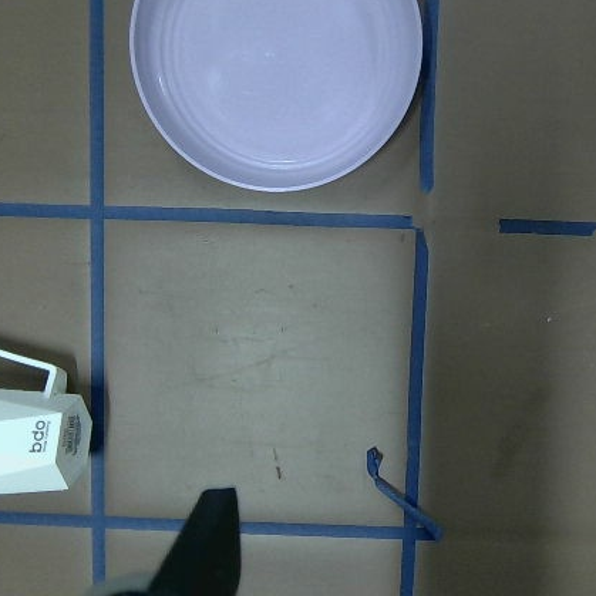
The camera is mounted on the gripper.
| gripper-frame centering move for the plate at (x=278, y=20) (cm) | 9.5 to the left, 19.2 up |
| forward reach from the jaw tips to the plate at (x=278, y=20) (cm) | 32.9 |
